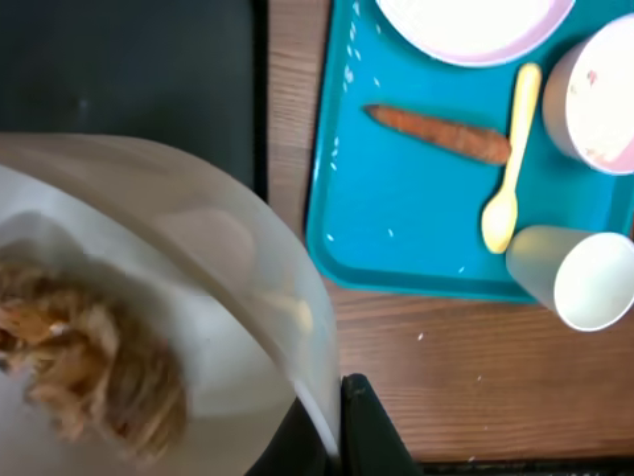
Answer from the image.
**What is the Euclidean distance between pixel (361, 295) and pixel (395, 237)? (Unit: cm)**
They're about 6.0 centimeters apart.

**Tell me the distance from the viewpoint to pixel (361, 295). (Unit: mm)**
380 millimeters or so.

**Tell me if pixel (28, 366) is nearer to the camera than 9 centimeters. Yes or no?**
No.

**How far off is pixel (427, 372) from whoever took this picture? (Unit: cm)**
Approximately 40.7 centimeters.

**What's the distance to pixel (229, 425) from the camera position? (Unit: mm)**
Depth: 120 millimeters.

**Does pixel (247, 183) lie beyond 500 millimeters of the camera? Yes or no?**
No.

